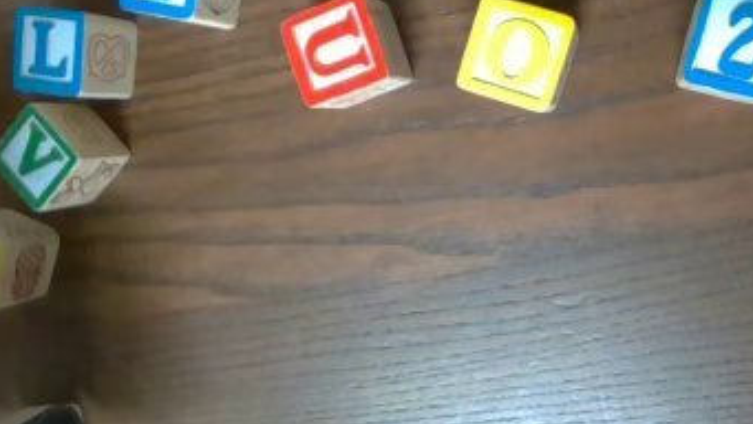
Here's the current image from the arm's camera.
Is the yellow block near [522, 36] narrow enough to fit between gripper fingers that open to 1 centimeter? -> No.
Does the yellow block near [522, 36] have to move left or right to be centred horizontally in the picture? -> Left.
